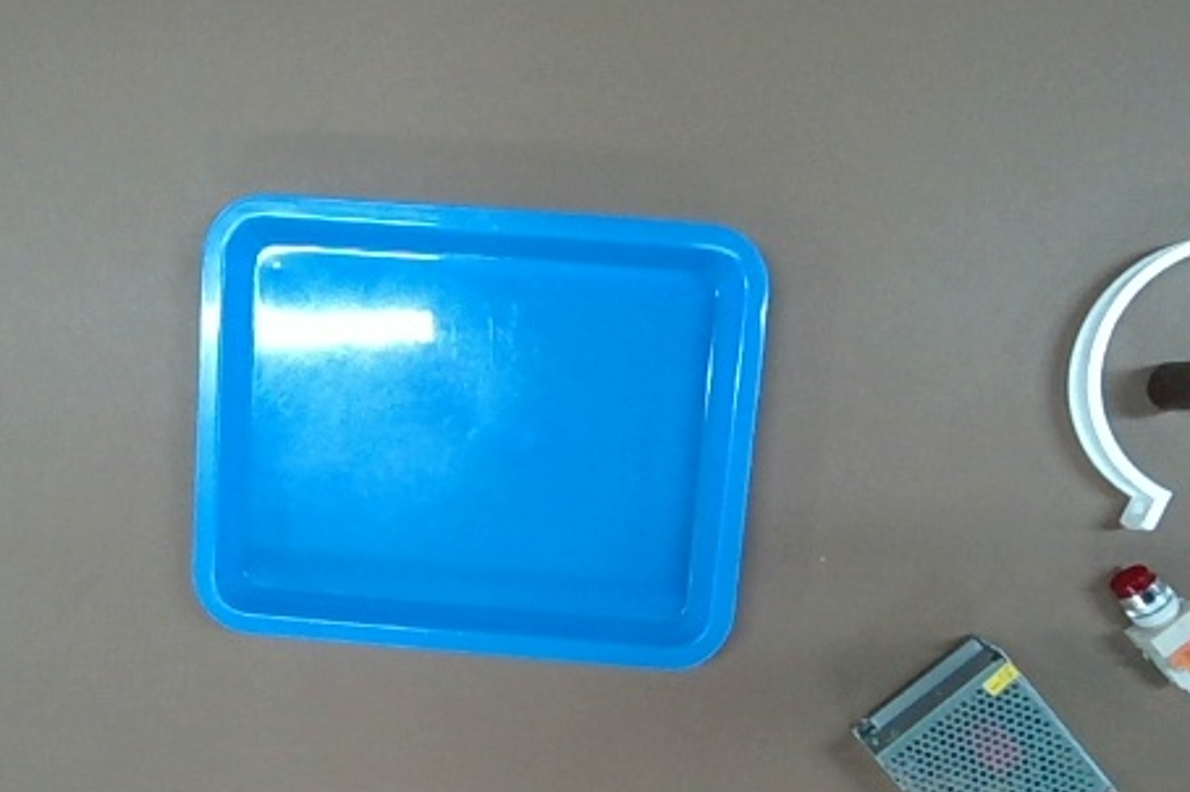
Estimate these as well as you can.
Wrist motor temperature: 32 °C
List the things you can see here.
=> There is a blue tray, a white curved piece, a dark rounded object, a red-topped item with a pale body, and a perforated metal box.
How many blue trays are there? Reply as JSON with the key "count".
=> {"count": 1}
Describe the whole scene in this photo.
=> An empty blue tray with rounded corners sits on a plain brownish-grey surface, with a bright light reflected in it. Along the right side are a white curved piece, part of a dark object, and a red-topped item with a pale body. A metal box with a perforated cover and a yellow label is at the lower right.
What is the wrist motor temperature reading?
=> The wrist motor temperature is 32 °C.
Would the blue tray seen at [234, 413] go between two walls 20 cm apart? (yes/no)
=> no
